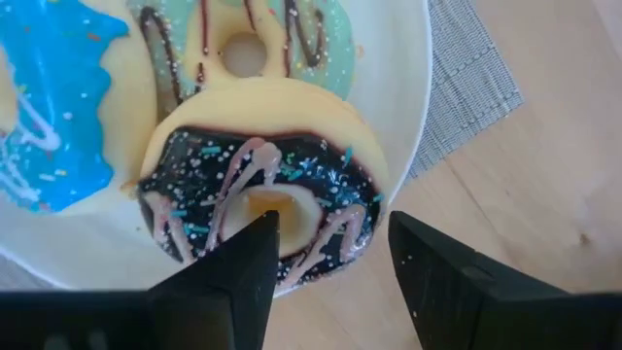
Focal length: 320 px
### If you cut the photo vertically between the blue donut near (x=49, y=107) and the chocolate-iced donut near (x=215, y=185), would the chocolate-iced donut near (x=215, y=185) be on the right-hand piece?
Yes

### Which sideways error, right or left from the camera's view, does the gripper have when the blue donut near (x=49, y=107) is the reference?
Right

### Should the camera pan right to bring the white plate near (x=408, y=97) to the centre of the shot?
Yes

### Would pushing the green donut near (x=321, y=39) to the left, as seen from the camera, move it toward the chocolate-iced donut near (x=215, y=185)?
Yes

